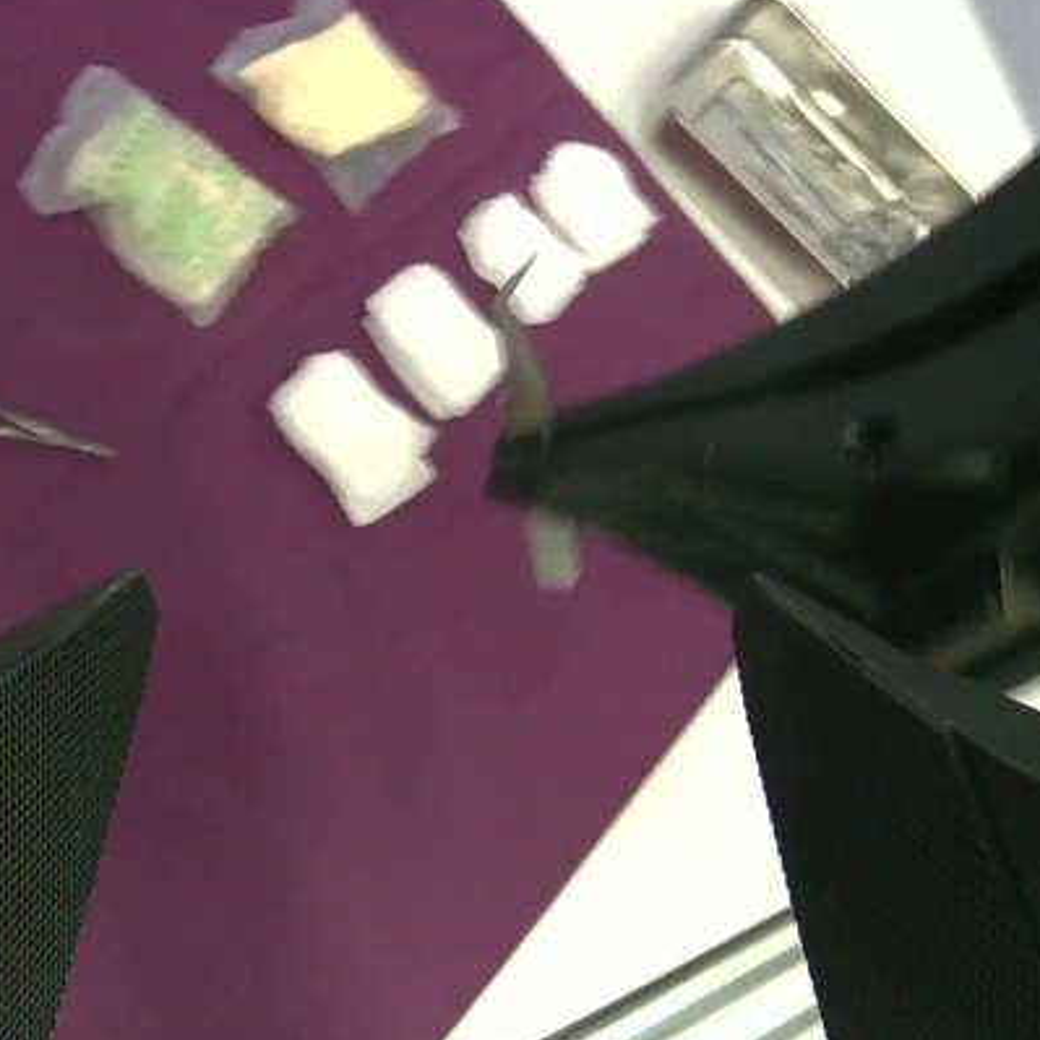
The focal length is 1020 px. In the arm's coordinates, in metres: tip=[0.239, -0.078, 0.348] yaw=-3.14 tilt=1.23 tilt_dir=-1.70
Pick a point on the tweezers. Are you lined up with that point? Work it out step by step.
Tweezers: at (6, 423)
Spot straight below the gripper: (185, 737)
Gap right in the picture ≈ -0.092 m
Gap up in the picture ≈ 0.133 m
Picture right, in the arm's axes = (cos(yaw), sin(yaw)) = (cos(-3.14), sin(-3.14)) = (-1.000, -0.002)
Picture up, in the arm's axes = (-sin(yaw), cos(yaw)) = (0.002, -1.000)
Move = gap right × picture right + gap up × picture up = -0.092 × (-1.000, -0.002) + 0.133 × (0.002, -1.000) = (0.092, -0.133) m
Target = tip + move = (0.239, -0.078) + (0.092, -0.133) = (0.331, -0.211) m
Distance to move = √(0.092² + (-0.133)²) = 0.162 m
Lined up (within 0.02 m)? 0.162 ≥ 0.02, so no
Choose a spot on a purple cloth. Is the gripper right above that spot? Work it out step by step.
Purple cloth: at (394, 736)
Spot straight below the gripper: (185, 737)
Gap right in the picture ≈ 0.096 m
Gap up in the picture ≈ 0.004 m
Picture right, in the arm's axes = (cos(yaw), sin(yaw)) = (cos(-3.14), sin(-3.14)) = (-1.000, -0.002)
Picture up, in the arm's axes = (-sin(yaw), cos(yaw)) = (0.002, -1.000)
Move = gap right × picture right + gap up × picture up = 0.096 × (-1.000, -0.002) + 0.004 × (0.002, -1.000) = (-0.096, -0.004) m
Target = tip + move = (0.239, -0.078) + (-0.096, -0.004) = (0.143, -0.082) m
Distance to move = √((-0.096)² + (-0.004)²) = 0.096 m
Lined up (within 0.02 m)? 0.096 ≥ 0.02, so no
